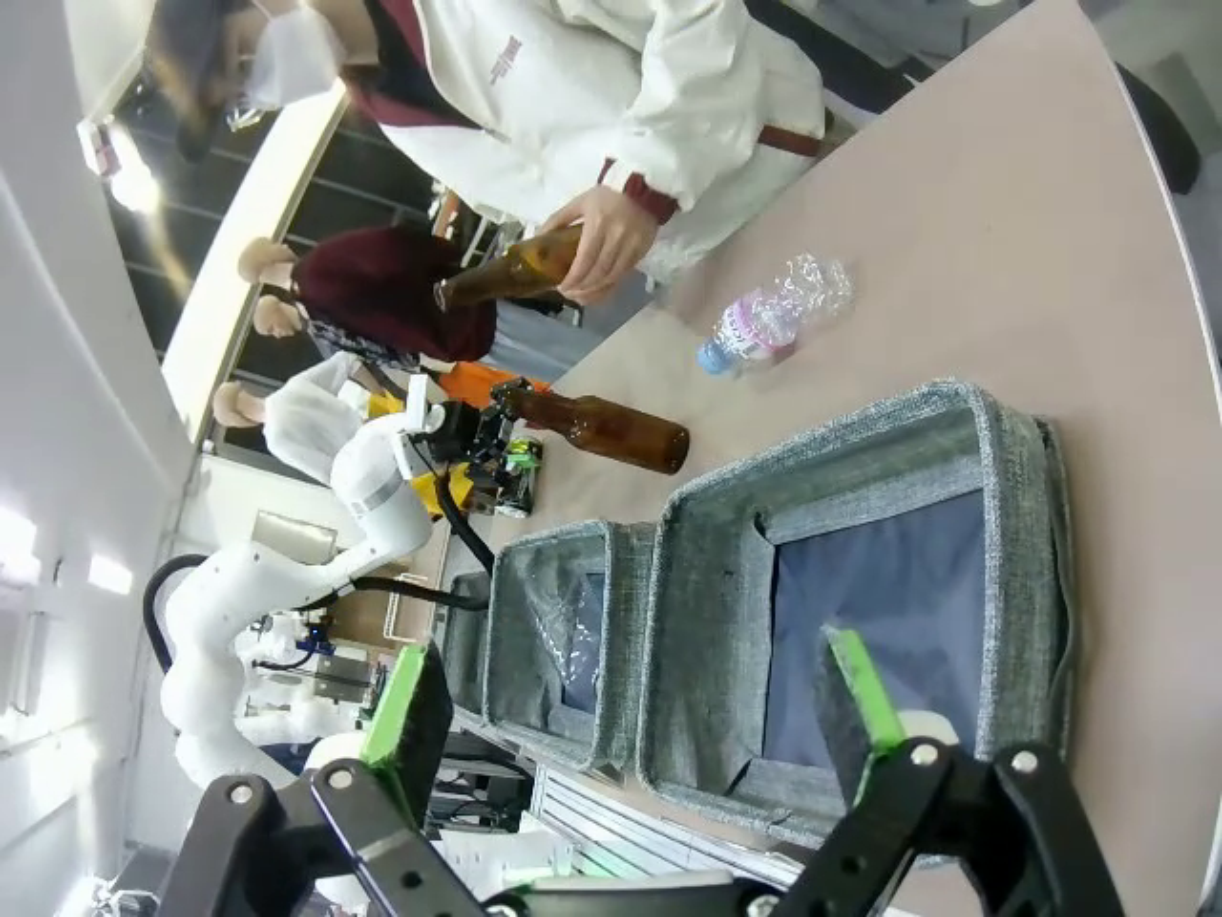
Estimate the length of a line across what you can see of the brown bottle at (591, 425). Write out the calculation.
True size ≈ 5.4 cm
Edge pixels: (583, 450), (601, 397)
Size in pixels = √((601 - 583)² + (450 - 397)²) = 56 px
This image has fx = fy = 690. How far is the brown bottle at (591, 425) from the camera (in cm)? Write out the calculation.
Distance from the camera = focal length · true size / size in pixels = 690 · 5.4 / 56 = 66.5 cm
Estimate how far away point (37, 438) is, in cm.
228.8
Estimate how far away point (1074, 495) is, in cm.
30.4
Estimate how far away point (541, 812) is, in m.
1.091
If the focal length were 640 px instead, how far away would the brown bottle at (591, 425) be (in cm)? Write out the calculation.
Distance from the camera = focal length · true size / size in pixels = 640 · 5.4 / 56 = 61.7 cm
